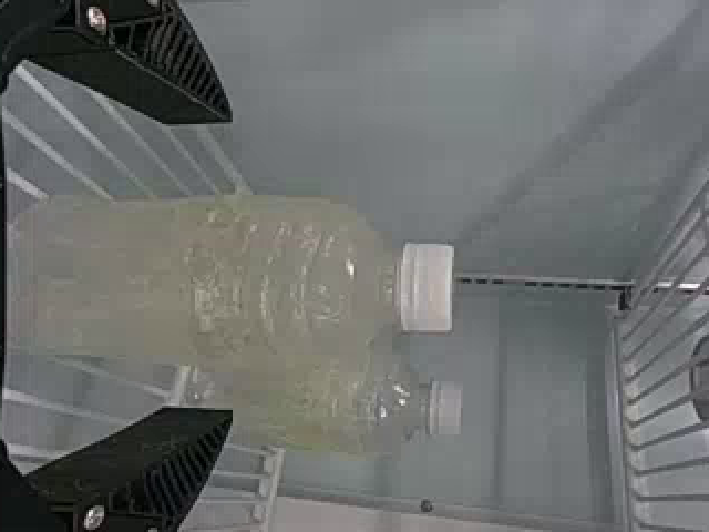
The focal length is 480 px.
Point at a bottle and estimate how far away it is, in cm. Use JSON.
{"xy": [200, 282], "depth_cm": 14.6}
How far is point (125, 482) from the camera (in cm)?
11.6
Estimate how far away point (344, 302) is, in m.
0.151
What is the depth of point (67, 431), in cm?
44.7
